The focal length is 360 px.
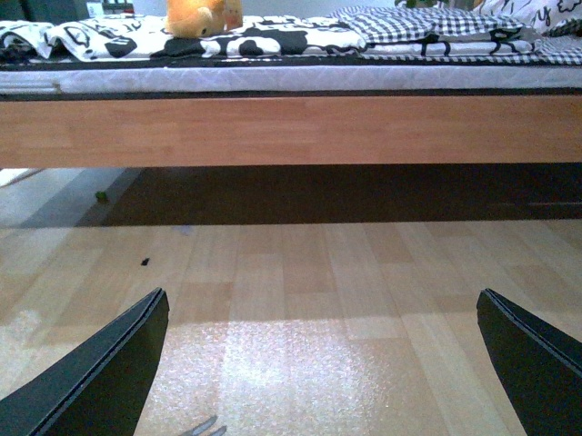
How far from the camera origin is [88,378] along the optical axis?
0.069 m

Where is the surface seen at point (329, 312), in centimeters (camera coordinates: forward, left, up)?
(86.5, -9.2, -21.9)

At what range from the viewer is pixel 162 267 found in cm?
99.8

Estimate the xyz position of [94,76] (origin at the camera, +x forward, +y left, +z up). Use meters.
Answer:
(0.857, 0.471, 0.347)

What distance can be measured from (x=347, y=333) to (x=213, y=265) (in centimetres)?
41.6

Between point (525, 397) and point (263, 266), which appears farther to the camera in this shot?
point (263, 266)

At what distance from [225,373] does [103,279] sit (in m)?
0.469

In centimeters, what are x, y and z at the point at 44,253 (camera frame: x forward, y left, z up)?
(104.6, 72.1, -9.5)

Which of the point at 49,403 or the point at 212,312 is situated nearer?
the point at 49,403

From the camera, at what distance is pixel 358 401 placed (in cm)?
65.7

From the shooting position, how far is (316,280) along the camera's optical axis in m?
0.959

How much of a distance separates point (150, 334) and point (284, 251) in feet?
3.196

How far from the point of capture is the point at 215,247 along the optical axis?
107.7 centimetres

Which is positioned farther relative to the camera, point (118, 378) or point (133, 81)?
point (133, 81)

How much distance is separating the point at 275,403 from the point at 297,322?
0.215 metres

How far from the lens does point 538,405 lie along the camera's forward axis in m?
0.080

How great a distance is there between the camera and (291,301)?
2.953ft

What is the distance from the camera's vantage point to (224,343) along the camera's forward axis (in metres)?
0.784

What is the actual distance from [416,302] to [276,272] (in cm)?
36.6

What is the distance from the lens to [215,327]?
0.825 m
